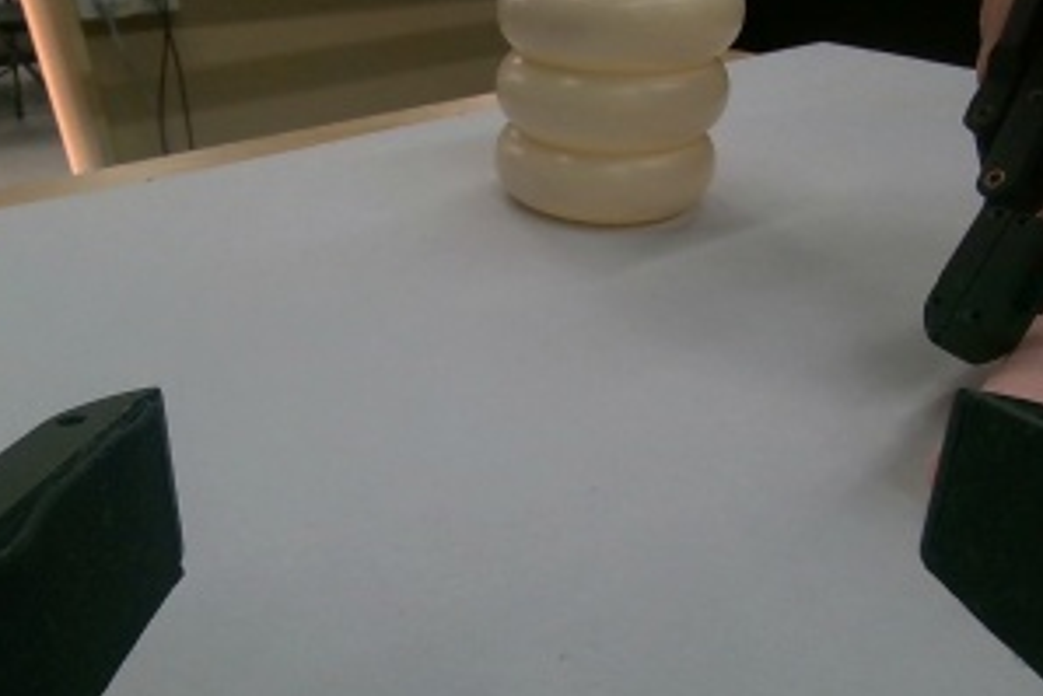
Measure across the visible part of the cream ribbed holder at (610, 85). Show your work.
Physical size ≈ 9.3 cm
Opposite edges: (502, 103), (722, 103)
Size in the image = 722 − 502 = 220 px
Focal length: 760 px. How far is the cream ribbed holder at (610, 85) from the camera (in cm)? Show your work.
Distance = focal length × physical size / size in the image = 760 × 9.3 / 220 = 32.1 cm
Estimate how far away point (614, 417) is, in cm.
22.9
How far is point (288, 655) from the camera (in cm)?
16.1
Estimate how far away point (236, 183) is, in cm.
39.0
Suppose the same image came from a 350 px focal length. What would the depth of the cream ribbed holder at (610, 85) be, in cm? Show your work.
Distance = focal length × physical size / size in the image = 350 × 9.3 / 220 = 14.8 cm
